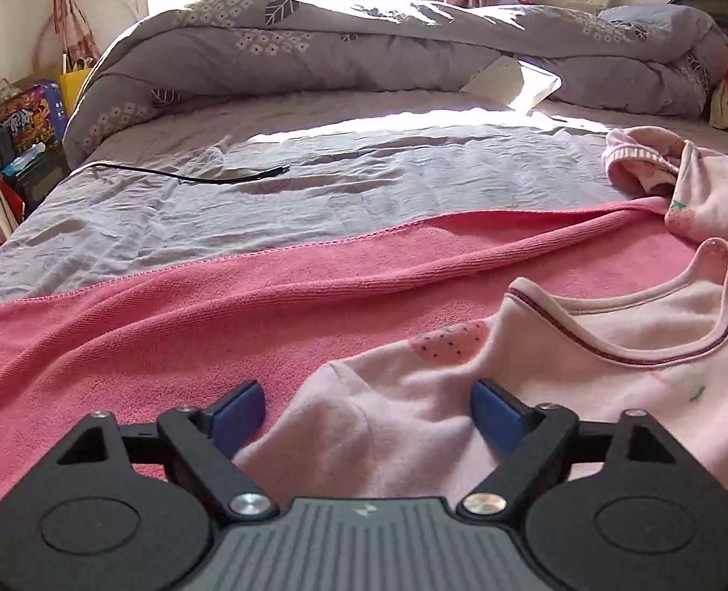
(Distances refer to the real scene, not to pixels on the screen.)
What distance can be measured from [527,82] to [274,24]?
479 mm

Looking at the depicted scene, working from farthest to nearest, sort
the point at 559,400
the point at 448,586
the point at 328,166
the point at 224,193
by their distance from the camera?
the point at 328,166 → the point at 224,193 → the point at 559,400 → the point at 448,586

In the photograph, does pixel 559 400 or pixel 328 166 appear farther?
pixel 328 166

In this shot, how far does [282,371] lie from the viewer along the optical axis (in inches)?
6.44

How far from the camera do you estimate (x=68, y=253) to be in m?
0.262

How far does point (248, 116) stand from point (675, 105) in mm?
994

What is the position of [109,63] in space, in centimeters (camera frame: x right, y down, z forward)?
(-51.6, -46.7, 57.8)

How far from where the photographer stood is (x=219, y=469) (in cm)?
7.1

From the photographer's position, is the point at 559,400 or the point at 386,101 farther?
the point at 386,101

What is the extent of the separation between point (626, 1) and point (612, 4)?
7.6cm

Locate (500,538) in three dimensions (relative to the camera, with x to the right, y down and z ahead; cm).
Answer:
(2.1, 3.8, 5.0)

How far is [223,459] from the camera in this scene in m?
0.076

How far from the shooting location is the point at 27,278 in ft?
0.768

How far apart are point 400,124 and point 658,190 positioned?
1.075 feet

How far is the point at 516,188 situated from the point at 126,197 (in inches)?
14.86

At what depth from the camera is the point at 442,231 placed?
250 millimetres

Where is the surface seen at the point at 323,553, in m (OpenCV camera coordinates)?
(-0.006, 0.038, 0.049)

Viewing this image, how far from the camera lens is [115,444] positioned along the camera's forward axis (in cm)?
7.4

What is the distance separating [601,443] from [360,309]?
13.0cm

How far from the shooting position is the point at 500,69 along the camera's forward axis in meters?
0.641

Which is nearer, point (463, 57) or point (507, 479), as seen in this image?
point (507, 479)

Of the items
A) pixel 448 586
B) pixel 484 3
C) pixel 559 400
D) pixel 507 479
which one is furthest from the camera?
pixel 484 3

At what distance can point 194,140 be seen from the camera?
490 millimetres
